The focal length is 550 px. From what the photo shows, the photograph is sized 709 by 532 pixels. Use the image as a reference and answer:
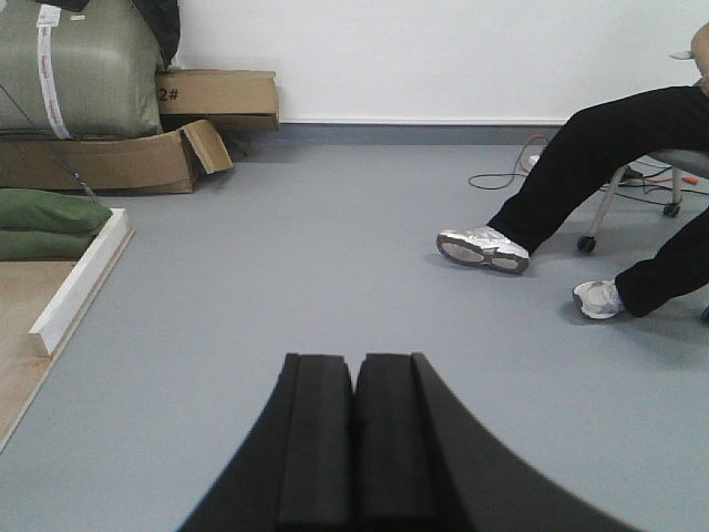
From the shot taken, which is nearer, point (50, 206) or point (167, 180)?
point (50, 206)

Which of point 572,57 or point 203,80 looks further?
point 572,57

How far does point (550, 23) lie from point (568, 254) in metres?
1.146

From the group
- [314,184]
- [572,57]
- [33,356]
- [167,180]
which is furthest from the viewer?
[572,57]

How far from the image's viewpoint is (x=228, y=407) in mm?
1284

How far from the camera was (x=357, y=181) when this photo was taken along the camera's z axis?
2.377 meters

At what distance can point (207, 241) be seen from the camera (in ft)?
6.335

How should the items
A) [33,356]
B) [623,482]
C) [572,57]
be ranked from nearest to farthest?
[623,482]
[33,356]
[572,57]

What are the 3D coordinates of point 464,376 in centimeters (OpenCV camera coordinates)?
(28.0, 32.6, 138.9)

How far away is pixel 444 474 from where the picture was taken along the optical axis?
3.38 inches

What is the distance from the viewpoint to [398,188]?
232.2 centimetres

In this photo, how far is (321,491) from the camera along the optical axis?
8.5cm

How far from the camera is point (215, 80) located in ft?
7.626

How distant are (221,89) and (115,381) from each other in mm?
1392

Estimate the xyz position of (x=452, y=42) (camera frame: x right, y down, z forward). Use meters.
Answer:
(0.444, -0.922, 2.477)

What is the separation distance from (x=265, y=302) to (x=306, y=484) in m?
1.574

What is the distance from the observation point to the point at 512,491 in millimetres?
80

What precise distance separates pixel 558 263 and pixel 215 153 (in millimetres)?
1413

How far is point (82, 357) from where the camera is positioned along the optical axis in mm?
1417

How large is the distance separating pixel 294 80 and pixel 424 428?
2.614 m

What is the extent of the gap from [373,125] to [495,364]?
157.7 centimetres

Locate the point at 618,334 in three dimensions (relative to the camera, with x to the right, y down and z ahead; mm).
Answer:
(743, 244, 1548)

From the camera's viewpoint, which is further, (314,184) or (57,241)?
(314,184)
